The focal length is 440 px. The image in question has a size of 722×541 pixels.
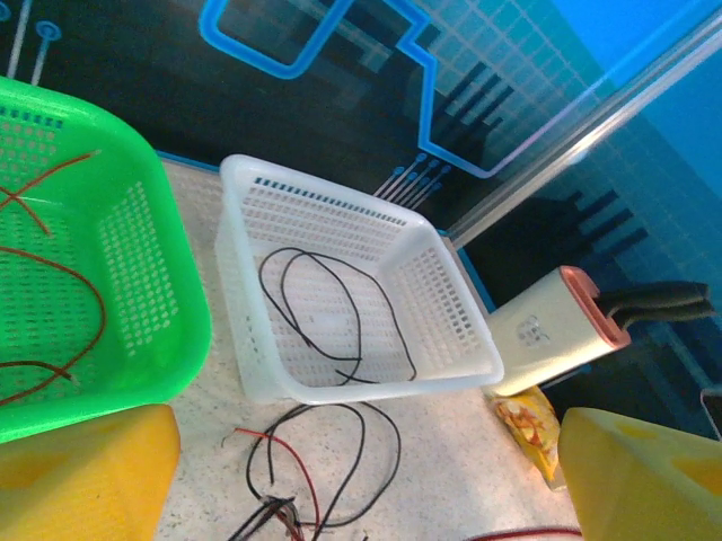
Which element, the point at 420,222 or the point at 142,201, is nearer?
the point at 142,201

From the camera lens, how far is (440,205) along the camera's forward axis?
34.99 inches

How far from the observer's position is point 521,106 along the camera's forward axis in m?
0.71

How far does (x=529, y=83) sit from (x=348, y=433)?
22.82 inches

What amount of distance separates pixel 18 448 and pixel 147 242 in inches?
12.10

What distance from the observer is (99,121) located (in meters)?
0.36

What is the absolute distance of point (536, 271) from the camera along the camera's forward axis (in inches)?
34.12

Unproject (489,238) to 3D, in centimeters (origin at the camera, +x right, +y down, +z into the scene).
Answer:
(27.7, -6.8, 95.0)

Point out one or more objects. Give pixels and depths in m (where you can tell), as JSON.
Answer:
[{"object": "green basket", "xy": [158, 282], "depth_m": 0.337}, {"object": "white basket", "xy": [451, 304], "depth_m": 0.605}, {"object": "knife block", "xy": [564, 327], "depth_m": 0.600}, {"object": "black cable", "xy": [355, 327]}, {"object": "yellow packet", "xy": [525, 423], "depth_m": 0.648}]

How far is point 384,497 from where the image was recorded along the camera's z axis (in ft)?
1.47

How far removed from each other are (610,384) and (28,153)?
0.86 metres

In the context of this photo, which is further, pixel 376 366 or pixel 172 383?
pixel 376 366

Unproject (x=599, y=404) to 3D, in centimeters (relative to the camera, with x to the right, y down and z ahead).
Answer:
(41.8, 23.5, 76.3)

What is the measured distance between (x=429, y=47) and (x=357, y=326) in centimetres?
37.0

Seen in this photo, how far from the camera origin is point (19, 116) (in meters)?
0.33

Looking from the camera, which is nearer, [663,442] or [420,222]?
[663,442]

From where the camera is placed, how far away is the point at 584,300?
1.998 ft

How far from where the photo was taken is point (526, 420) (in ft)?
2.13
